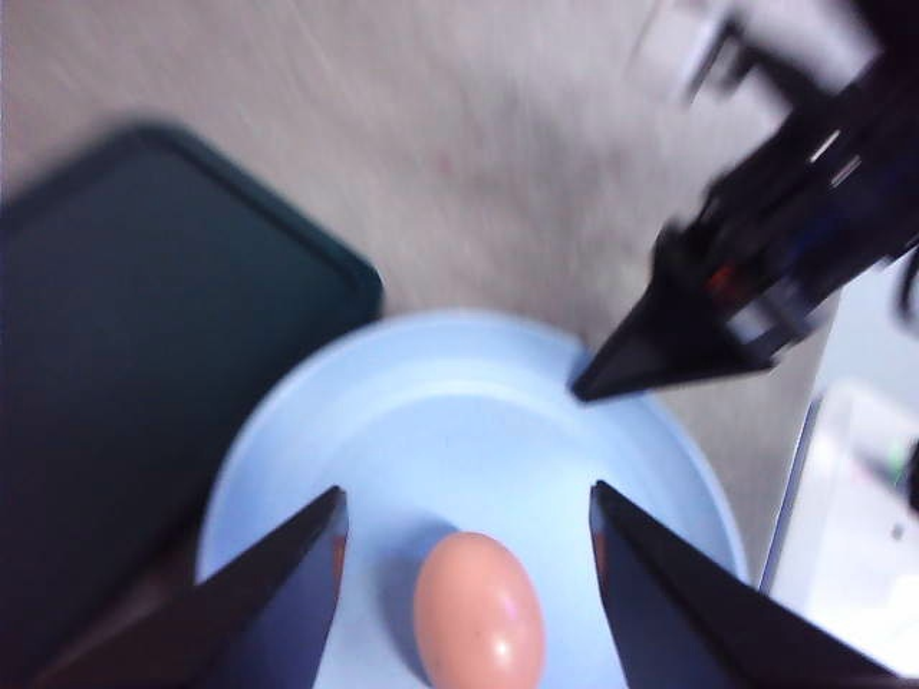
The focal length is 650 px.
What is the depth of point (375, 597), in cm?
25.0
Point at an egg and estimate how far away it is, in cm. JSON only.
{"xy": [477, 610], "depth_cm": 20.8}
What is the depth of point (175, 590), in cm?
24.6
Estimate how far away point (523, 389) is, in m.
0.296
